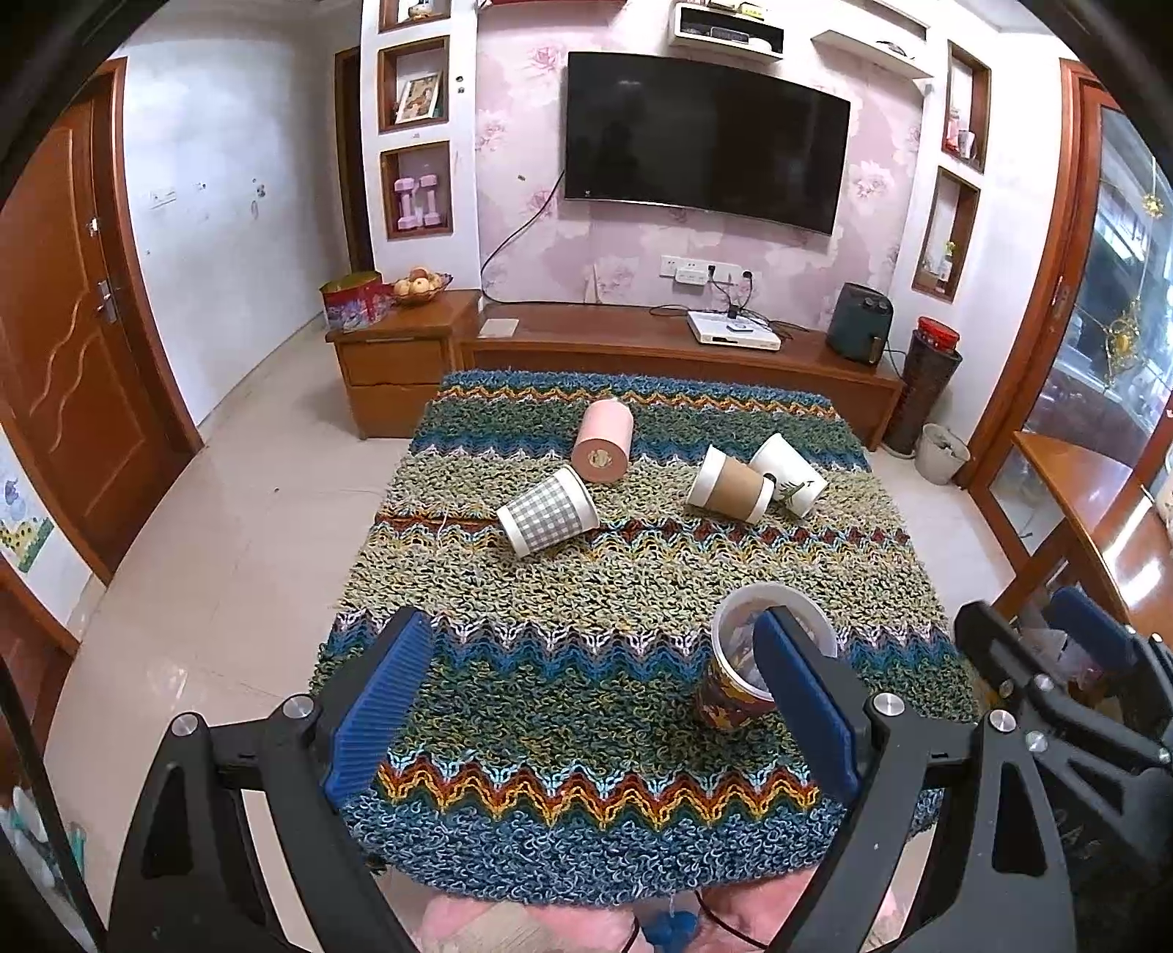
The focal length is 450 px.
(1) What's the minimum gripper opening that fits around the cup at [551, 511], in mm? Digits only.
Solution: 58
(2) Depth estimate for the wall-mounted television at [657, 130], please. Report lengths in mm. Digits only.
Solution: 1220
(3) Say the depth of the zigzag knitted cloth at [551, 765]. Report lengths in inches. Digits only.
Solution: 11.8
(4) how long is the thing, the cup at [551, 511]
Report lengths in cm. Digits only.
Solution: 8.5
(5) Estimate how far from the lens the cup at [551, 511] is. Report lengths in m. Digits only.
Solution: 0.418
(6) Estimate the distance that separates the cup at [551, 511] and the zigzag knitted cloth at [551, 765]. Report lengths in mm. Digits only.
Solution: 225
